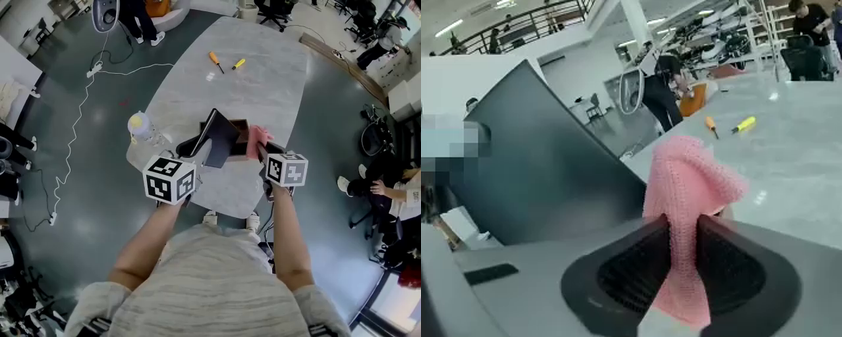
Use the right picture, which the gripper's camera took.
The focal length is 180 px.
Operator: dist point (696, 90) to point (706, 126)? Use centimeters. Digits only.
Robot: 199.3
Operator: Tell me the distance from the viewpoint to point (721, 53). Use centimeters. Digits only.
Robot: 181.2
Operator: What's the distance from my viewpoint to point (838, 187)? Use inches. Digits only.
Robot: 7.7
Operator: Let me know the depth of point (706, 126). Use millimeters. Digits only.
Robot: 618
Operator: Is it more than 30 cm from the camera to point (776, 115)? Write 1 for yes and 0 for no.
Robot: 1
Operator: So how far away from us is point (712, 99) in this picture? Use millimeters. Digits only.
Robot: 2028
